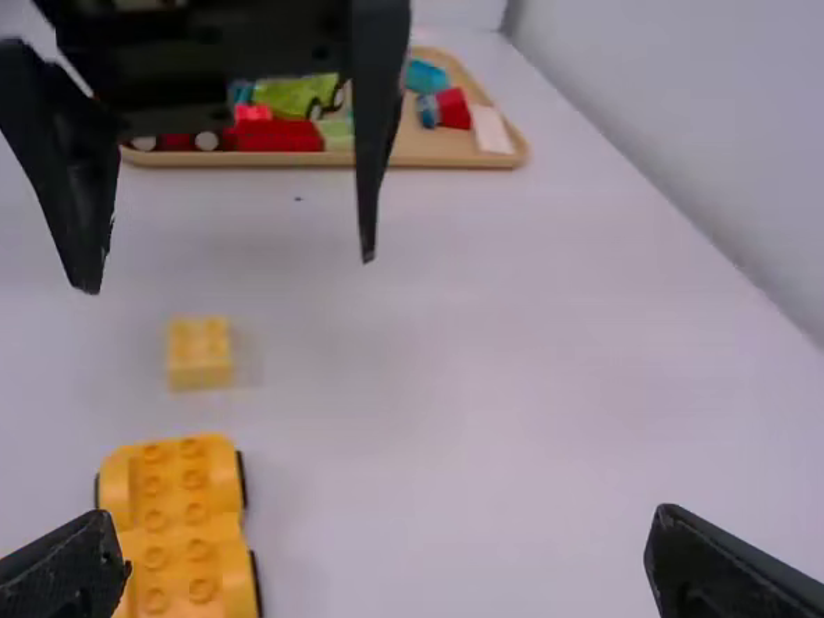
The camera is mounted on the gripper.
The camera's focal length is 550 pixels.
[request] In the wrist camera image, does the gripper need to move up or down to point straight at the wooden tray @ (x=247, y=159)?
[reply] For pointing at the wooden tray @ (x=247, y=159), the required shift in the wrist image is up.
[request] lateral offset of the wooden tray @ (x=247, y=159) from the gripper fingers?
[reply] The side offset from the fingertips to the wooden tray @ (x=247, y=159) works out to 4.4in to the left.
[request] How far ahead of your fingertips is the wooden tray @ (x=247, y=159), counting only the way the gripper faces?
[reply] Measured along the approach axis, the fingertips are short of the wooden tray @ (x=247, y=159) by 15.4in.
